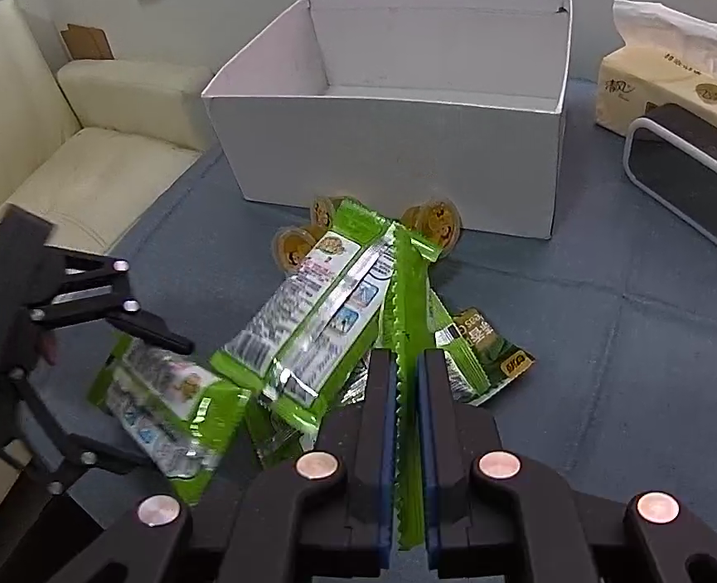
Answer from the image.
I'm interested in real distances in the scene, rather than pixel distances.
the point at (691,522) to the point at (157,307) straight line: 42.2 cm
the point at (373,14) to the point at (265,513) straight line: 52.0 cm
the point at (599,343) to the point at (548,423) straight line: 6.9 cm
